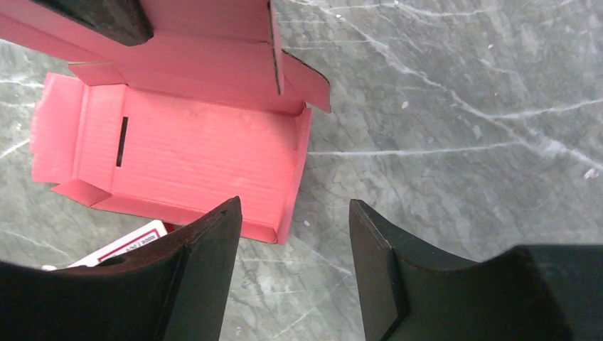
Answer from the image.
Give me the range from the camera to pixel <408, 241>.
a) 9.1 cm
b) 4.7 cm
a
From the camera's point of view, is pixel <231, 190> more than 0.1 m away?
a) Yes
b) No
a
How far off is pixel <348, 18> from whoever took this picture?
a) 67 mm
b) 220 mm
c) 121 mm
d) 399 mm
b
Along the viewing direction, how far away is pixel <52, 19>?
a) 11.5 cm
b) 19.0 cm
a
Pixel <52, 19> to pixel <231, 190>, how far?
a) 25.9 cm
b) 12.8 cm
b
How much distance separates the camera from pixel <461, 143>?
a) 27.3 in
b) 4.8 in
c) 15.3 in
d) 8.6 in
d
